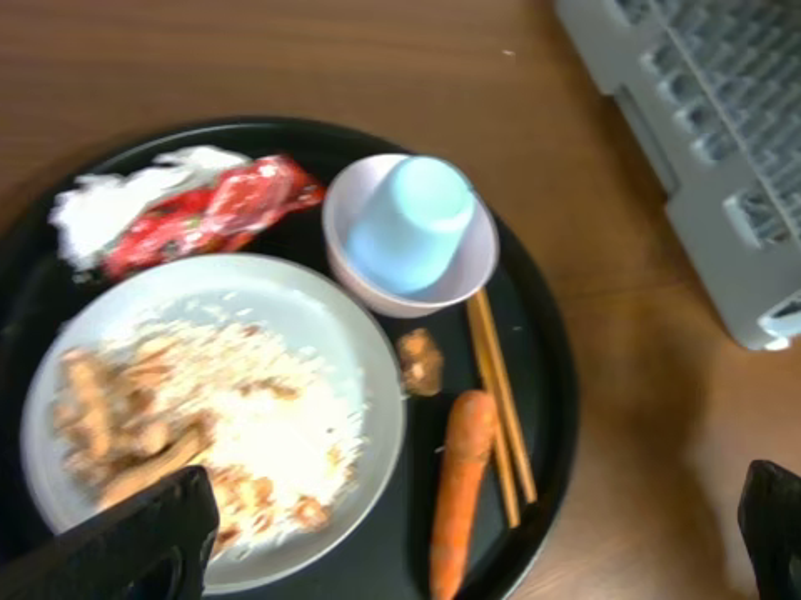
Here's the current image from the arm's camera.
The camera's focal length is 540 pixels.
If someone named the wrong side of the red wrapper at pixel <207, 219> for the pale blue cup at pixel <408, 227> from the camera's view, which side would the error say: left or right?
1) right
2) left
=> 2)
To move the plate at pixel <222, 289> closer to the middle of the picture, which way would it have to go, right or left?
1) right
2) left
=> 1)
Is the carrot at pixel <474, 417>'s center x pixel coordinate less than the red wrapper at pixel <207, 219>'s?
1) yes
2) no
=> 2)
